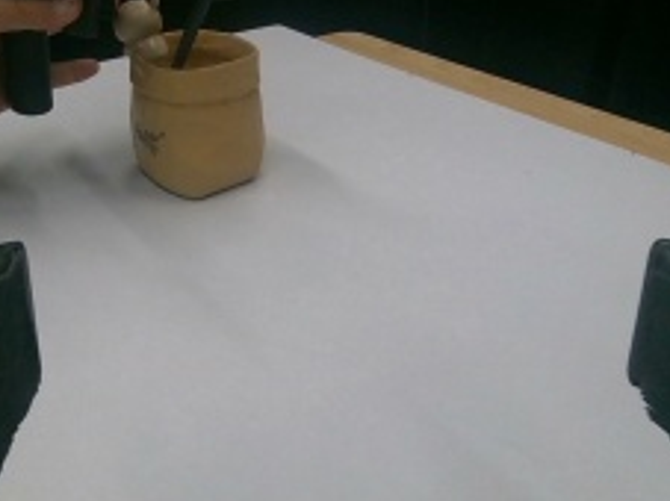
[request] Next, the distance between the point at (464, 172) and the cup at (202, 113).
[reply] 16.6 cm.
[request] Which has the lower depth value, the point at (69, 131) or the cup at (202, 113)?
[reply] The cup at (202, 113).
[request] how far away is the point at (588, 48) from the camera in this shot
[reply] 146.4 cm.
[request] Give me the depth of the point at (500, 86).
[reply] 58.8 cm.
